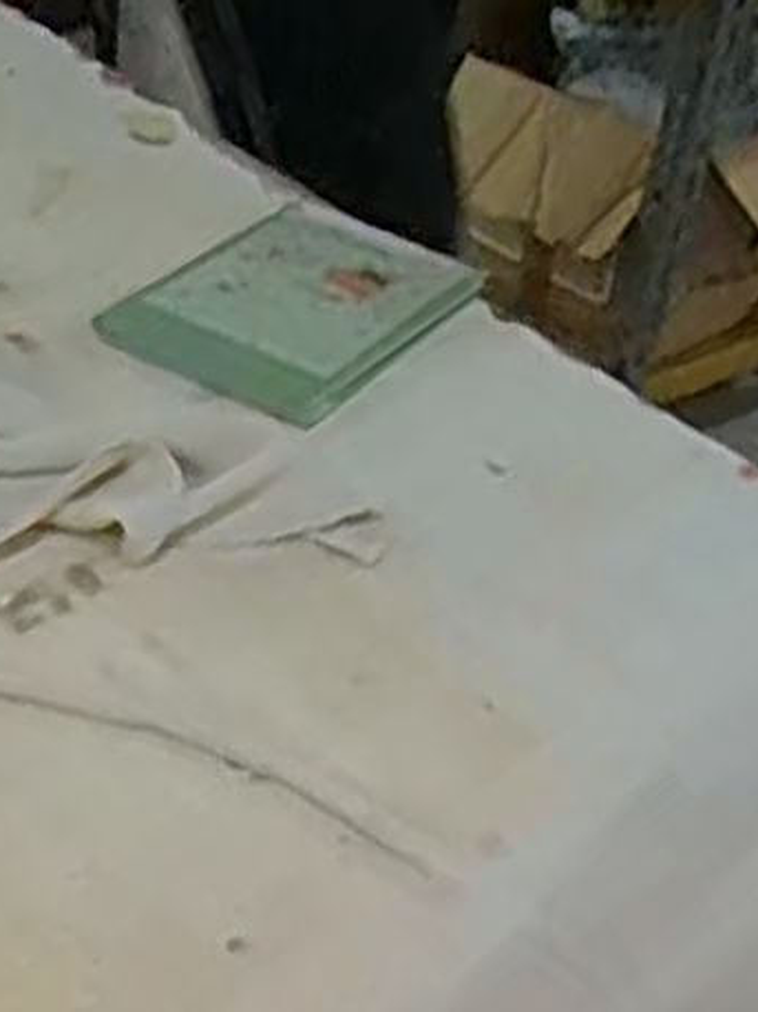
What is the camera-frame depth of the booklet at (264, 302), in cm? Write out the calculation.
Edge pixels: (93, 324), (481, 277)
Real size parallel to the image plane ≈ 16.9 cm
Apparent size = sqrt((481 - 93)^2 + (324 - 277)^2) = 391 px
Focal length ≈ 1670 px
Distance = focal length * real size / apparent size = 1670 * 16.9 / 391 = 72.2 cm
